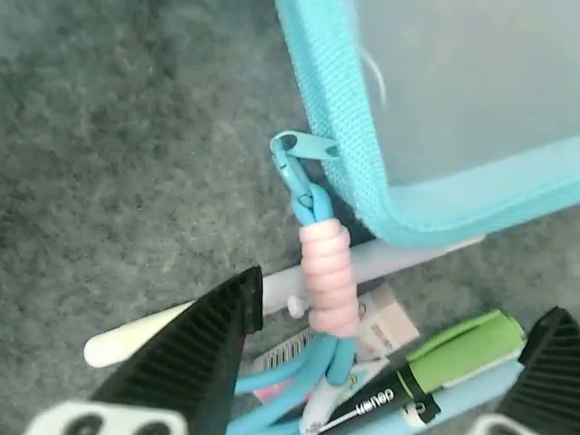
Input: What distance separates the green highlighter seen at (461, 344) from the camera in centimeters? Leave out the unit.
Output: 14.7
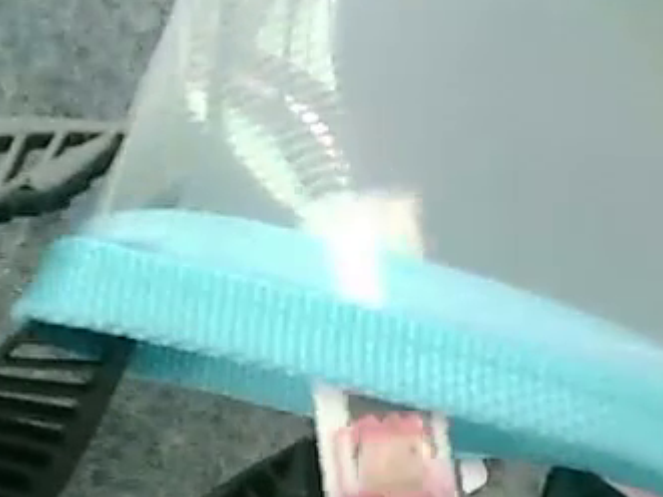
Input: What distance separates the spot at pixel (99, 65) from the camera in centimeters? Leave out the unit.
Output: 22.2
